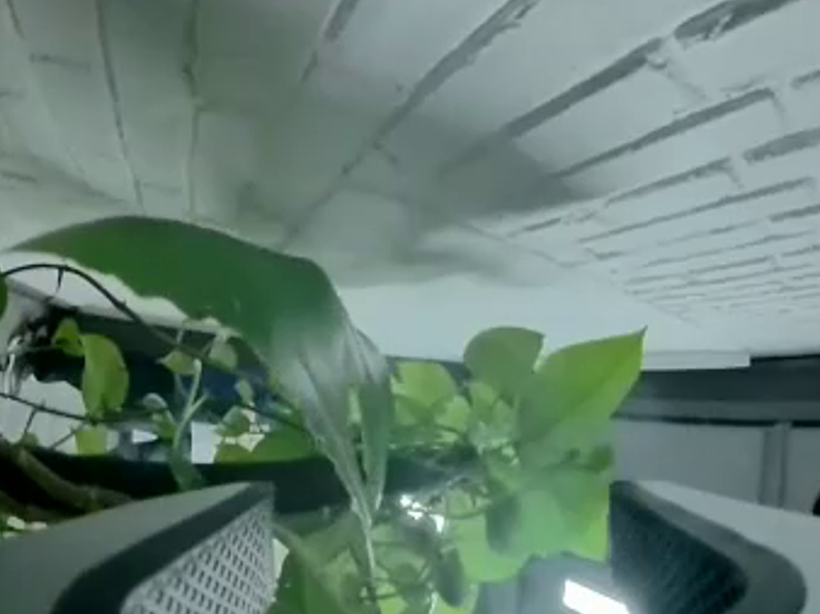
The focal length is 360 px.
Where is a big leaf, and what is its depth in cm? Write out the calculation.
Position in the image: (576, 391)
Endpoints: (528, 463), (609, 339)
Size in the image = √((609 − 528)² + (463 − 339)²) = 148 px
Real size ≈ 18.2 cm
Depth = focal length × real size / size in the image = 360 × 18.2 / 148 = 44.3 cm
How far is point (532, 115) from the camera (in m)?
0.228
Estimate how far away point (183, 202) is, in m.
0.376
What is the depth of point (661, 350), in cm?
161.8
